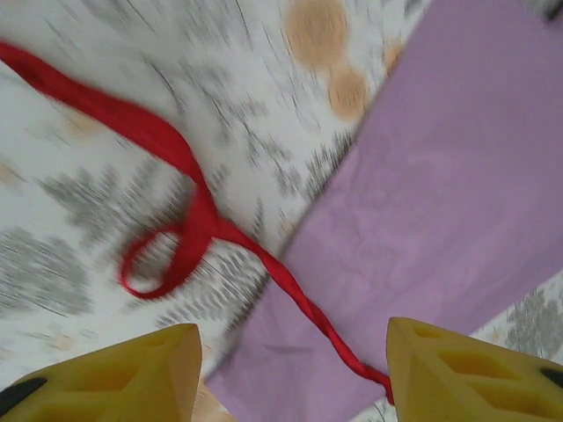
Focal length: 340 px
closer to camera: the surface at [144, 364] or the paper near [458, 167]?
surface at [144, 364]
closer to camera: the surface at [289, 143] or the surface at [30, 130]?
surface at [30, 130]
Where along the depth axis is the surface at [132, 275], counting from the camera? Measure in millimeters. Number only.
192
